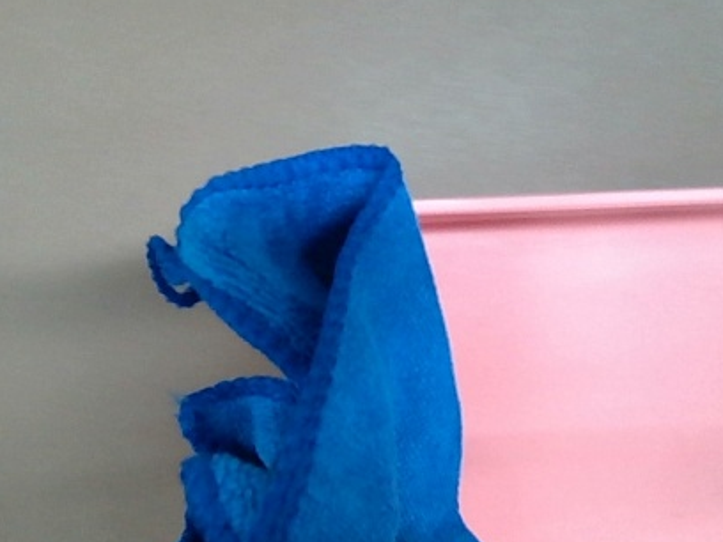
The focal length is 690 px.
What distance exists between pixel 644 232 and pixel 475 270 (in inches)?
3.08

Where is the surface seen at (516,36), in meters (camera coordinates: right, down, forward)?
(0.068, -0.102, 0.303)

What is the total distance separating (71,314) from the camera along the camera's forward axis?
12.34 inches

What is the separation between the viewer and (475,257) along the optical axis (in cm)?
31.1

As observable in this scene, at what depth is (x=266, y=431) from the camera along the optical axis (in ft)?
0.491

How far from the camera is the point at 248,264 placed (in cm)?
14.7

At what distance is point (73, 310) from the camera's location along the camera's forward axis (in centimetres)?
31.3

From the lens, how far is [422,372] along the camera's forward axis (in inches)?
6.27

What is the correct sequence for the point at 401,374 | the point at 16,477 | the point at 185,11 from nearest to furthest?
1. the point at 401,374
2. the point at 185,11
3. the point at 16,477

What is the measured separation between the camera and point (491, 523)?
326 millimetres

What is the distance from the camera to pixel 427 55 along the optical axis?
11.93 inches

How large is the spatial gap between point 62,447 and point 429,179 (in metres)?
0.212

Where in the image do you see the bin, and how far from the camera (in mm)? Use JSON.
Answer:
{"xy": [686, 392], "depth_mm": 320}

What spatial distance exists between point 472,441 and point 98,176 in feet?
0.687

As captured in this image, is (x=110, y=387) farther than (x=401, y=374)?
Yes

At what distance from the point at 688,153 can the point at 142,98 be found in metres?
0.244

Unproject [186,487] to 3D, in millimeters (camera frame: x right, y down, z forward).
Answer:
(-35, 44, 137)

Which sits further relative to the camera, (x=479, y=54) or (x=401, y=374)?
(x=479, y=54)
